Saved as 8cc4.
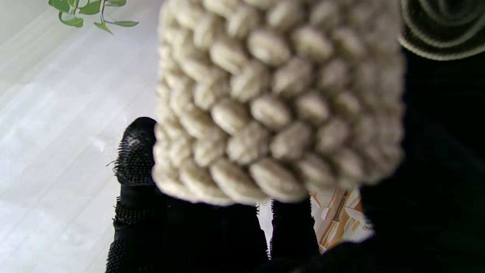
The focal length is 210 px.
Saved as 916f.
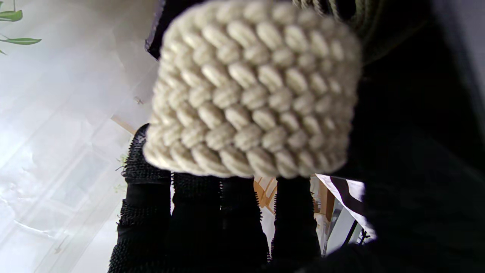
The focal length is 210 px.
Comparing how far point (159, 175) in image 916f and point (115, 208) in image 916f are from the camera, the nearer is point (159, 175) in image 916f.
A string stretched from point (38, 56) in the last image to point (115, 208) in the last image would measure twenty-nine centimetres.
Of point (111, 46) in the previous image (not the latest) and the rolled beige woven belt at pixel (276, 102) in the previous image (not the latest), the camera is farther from point (111, 46) in the previous image (not the latest).
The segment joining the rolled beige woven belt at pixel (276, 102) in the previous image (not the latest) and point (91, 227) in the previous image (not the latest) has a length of forty-eight centimetres.
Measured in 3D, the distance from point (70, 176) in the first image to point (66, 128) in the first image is eight centimetres.
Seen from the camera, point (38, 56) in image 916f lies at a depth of thirty-three centimetres.
